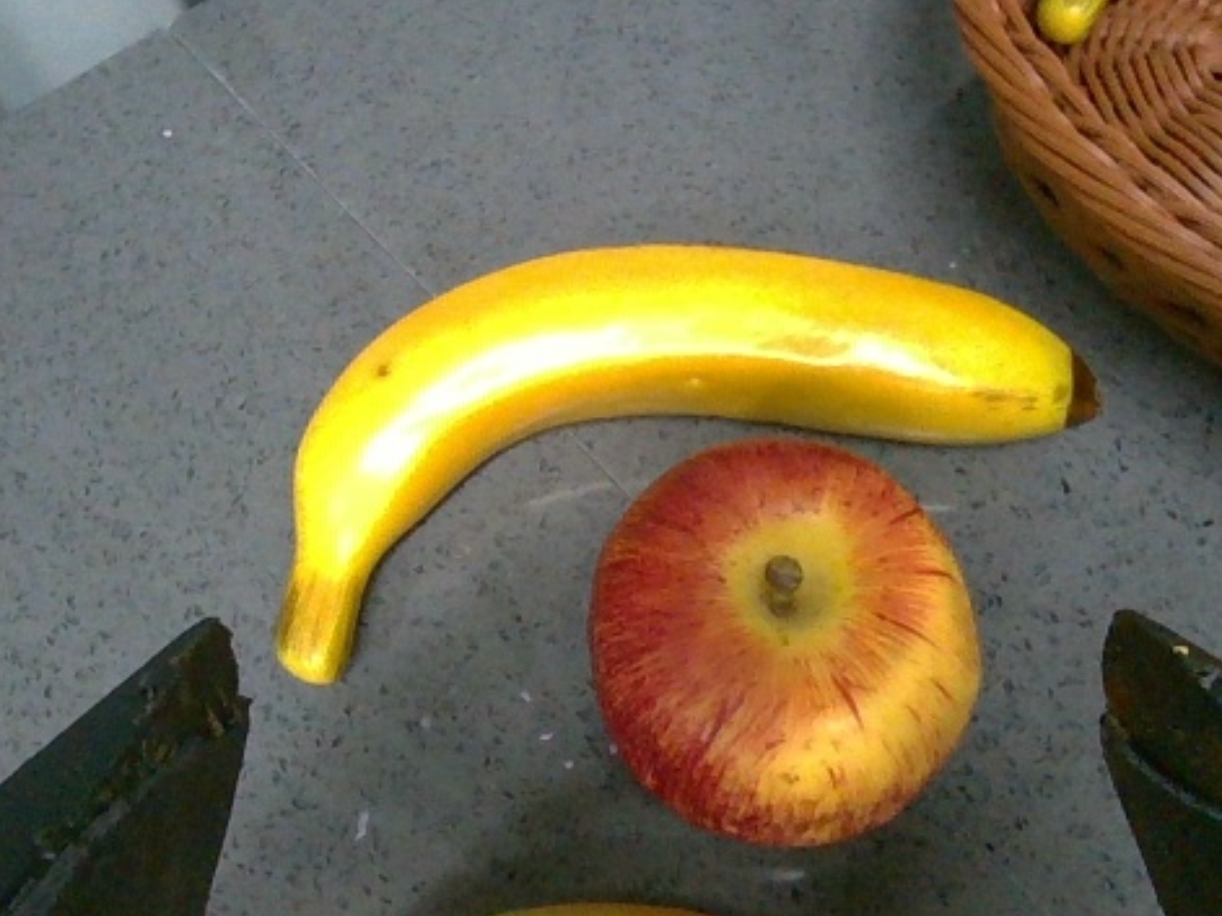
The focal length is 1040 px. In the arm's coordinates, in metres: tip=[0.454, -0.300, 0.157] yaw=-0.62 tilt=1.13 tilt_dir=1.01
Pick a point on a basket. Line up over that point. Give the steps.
Basket: pixel (1197, 149)
Going straight down, the gripper lands at: (666, 881)
Gap right in the picture ≈ 0.150 m
Gap up in the picture ≈ 0.172 m
Picture right, in the arm's axes = (cos(yaw), sin(yaw)) = (cos(-0.62), sin(-0.62)) = (0.814, -0.581)
Picture up, in the arm's axes = (-sin(yaw), cos(yaw)) = (0.581, 0.814)
Move = gap right × picture right + gap up × picture up = 0.150 × (0.814, -0.581) + 0.172 × (0.581, 0.814) = (0.222, 0.053) m
Target = tip + move = (0.454, -0.300) + (0.222, 0.053) = (0.676, -0.247) m
Distance to move = √(0.222² + 0.053²) = 0.228 m
Already lined up (within 0.02 m)? 0.228 ≥ 0.02, so no
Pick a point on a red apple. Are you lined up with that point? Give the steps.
Red apple: pixel (782, 624)
Going straight down, the gripper lands at: (666, 881)
Gap right in the picture ≈ 0.022 m
Gap up in the picture ≈ 0.028 m
Picture right, in the arm's axes = (cos(yaw), sin(yaw)) = (cos(-0.62), sin(-0.62)) = (0.814, -0.581)
Picture up, in the arm's axes = (-sin(yaw), cos(yaw)) = (0.581, 0.814)
Move = gap right × picture right + gap up × picture up = 0.022 × (0.814, -0.581) + 0.028 × (0.581, 0.814) = (0.034, 0.010) m
Target = tip + move = (0.454, -0.300) + (0.034, 0.010) = (0.488, -0.290) m
Distance to move = √(0.034² + 0.010²) = 0.035 m
Lined up (within 0.02 m)? 0.035 ≥ 0.02, so no
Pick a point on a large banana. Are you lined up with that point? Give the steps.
Large banana: pixel (634, 330)
Going straight down, the gripper lands at: (666, 881)
Gap right in the picture ≈ 0.000 m
Gap up in the picture ≈ 0.109 m
Picture right, in the arm's axes = (cos(yaw), sin(yaw)) = (cos(-0.62), sin(-0.62)) = (0.814, -0.581)
Picture up, in the arm's axes = (-sin(yaw), cos(yaw)) = (0.581, 0.814)
Move = gap right × picture right + gap up × picture up = 0.000 × (0.814, -0.581) + 0.109 × (0.581, 0.814) = (0.063, 0.089) m
Target = tip + move = (0.454, -0.300) + (0.063, 0.089) = (0.517, -0.211) m
Distance to move = √(0.063² + 0.089²) = 0.109 m
Lined up (within 0.02 m)? 0.109 ≥ 0.02, so no
